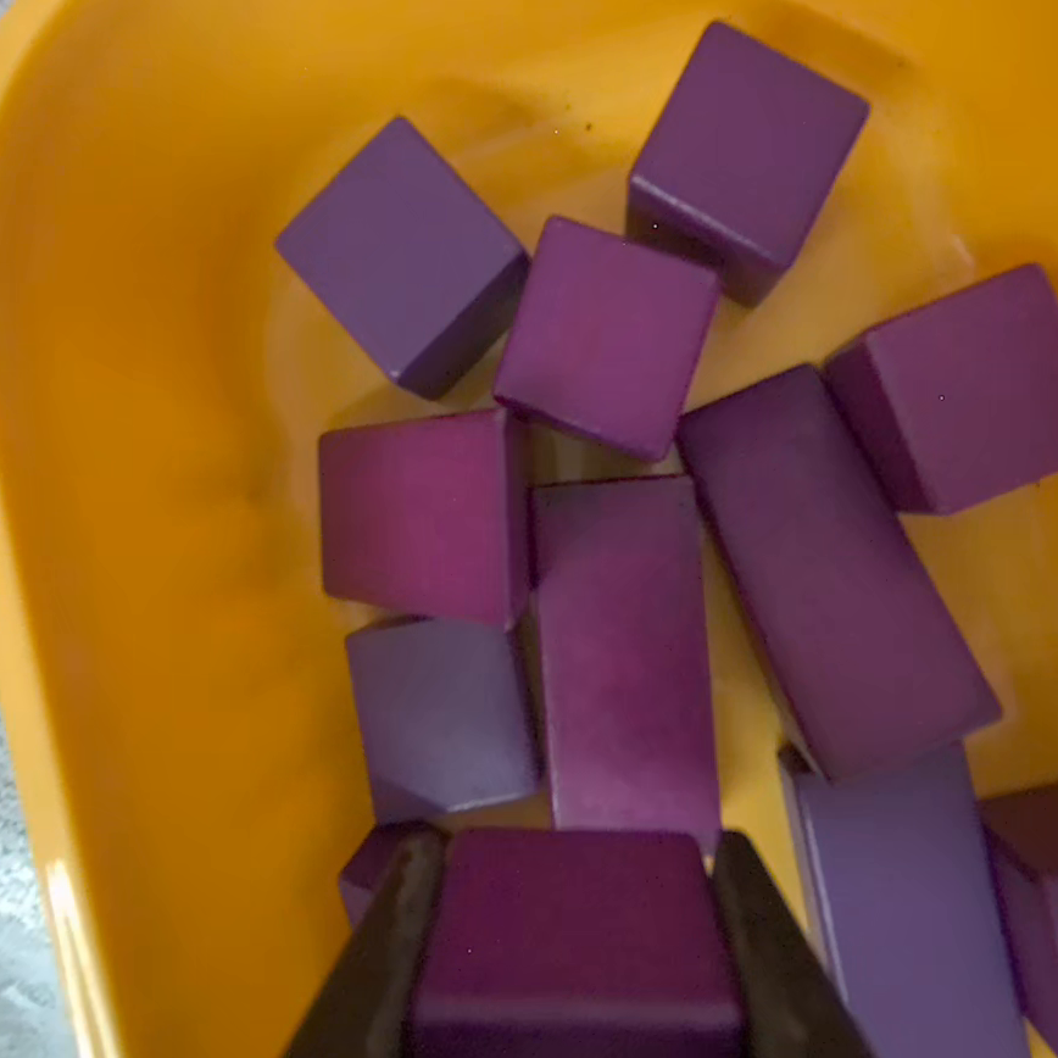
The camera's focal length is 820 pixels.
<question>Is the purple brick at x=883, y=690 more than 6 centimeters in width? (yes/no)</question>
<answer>no</answer>
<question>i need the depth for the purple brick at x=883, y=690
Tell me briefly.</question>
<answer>The z-distance from the camera to the purple brick at x=883, y=690 is 12.9 centimeters.</answer>
